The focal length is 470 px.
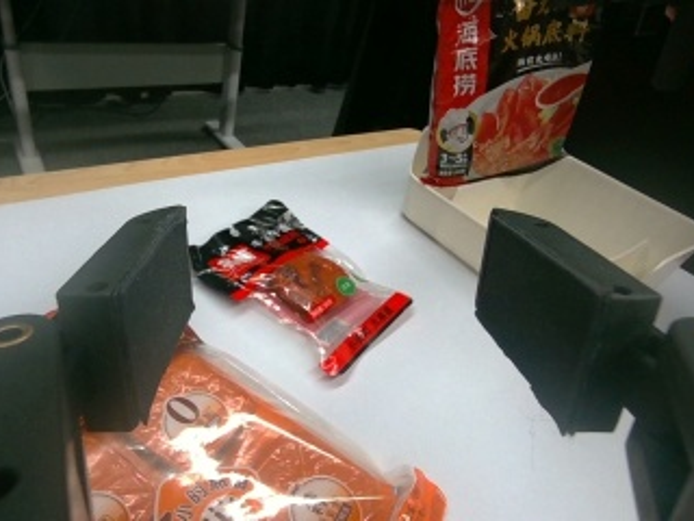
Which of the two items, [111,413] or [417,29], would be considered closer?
[111,413]

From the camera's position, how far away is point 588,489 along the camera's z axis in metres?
0.30

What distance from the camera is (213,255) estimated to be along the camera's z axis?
1.188 ft

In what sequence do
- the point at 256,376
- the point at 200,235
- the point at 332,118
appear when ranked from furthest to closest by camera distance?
the point at 332,118
the point at 200,235
the point at 256,376

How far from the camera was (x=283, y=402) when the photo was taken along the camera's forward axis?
0.28 meters

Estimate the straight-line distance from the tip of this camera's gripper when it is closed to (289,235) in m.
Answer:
0.30

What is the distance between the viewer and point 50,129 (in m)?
1.74

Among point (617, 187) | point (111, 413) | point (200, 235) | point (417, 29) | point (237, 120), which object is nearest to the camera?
point (111, 413)

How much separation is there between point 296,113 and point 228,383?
7.497 ft

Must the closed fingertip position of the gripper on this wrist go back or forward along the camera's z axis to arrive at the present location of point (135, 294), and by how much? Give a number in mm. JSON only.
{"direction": "back", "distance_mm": 34}

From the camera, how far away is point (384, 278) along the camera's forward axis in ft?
1.35

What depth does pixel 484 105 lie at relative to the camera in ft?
1.41

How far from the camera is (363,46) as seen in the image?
58.97 inches

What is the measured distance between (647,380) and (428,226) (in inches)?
15.85

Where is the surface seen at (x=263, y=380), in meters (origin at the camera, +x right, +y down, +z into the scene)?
(-0.052, 0.075, 0.289)

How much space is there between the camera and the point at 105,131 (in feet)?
5.98

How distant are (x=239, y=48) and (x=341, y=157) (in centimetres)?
138.7

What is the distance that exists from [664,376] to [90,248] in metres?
0.37

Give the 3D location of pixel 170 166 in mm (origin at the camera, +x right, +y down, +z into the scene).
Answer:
(-191, -102, 495)

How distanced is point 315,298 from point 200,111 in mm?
2095

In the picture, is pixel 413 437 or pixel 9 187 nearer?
pixel 413 437

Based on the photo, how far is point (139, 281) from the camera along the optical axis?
0.08 m

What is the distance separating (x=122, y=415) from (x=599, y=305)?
0.08 m

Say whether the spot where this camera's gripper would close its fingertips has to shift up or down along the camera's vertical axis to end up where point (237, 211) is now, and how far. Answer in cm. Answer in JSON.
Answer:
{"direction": "up", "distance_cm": 4.1}

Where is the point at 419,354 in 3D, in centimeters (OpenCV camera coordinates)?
(5.2, 6.9, 35.0)

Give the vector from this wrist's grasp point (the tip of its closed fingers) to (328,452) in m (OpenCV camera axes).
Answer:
(-0.006, 0.107, 0.142)

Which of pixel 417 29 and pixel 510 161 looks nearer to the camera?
pixel 510 161
